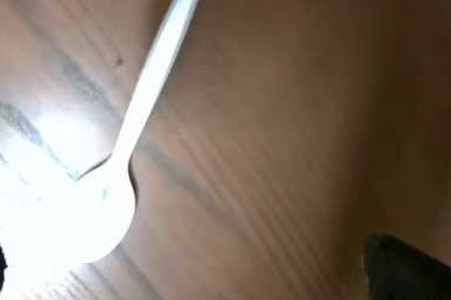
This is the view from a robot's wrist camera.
**Question:** How big is the sideways gap from the hand to the white spoon, and which way? Round it.
**Answer:** Left by 4 cm.

**Question:** How far back from the lens is the white spoon? Round it.
**Answer:** 22 cm.

**Question:** Tell me the end-effector-frame translation to the white plastic utensil handle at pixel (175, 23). Round it.
**Answer:** Left by 0 cm, up by 3 cm, forward by 13 cm.

